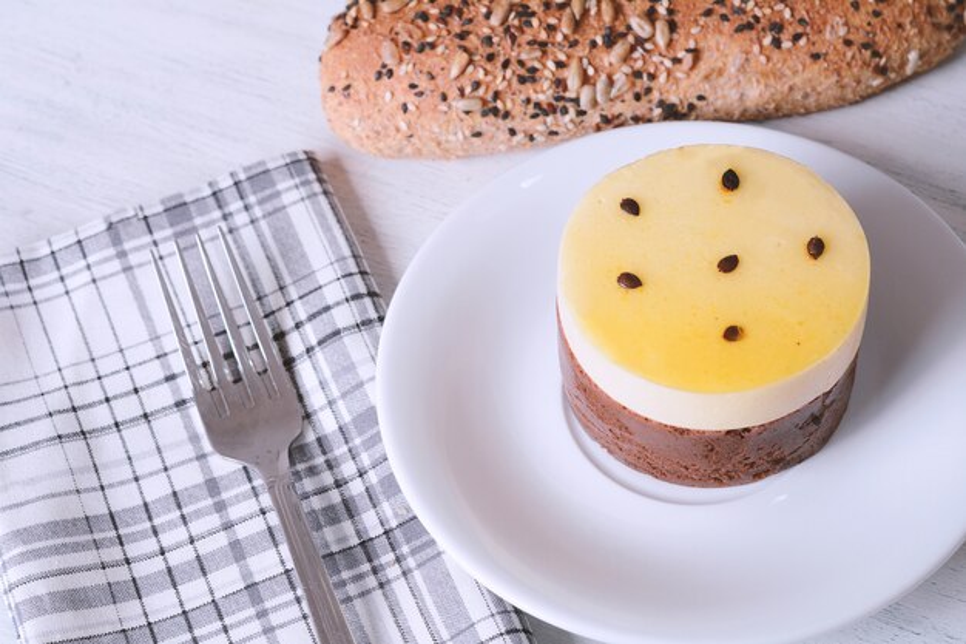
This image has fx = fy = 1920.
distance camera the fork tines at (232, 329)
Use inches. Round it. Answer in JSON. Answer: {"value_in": 20}
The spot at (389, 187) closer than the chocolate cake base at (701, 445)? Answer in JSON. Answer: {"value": false}
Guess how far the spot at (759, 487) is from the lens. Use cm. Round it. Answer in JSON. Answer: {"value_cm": 47}
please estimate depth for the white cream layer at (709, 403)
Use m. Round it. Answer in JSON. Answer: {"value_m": 0.45}
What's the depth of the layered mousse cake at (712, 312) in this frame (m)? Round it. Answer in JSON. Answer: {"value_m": 0.45}
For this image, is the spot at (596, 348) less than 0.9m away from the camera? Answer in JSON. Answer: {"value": true}
